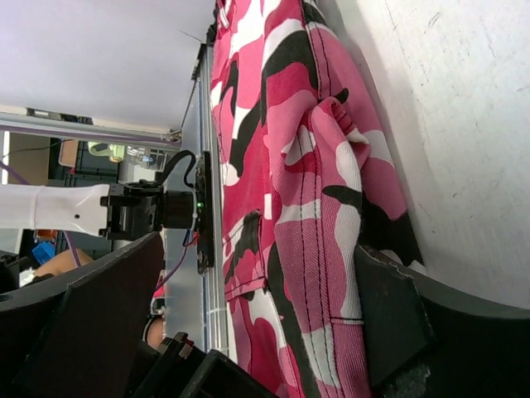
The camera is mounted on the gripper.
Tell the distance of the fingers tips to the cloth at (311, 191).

3.6 cm

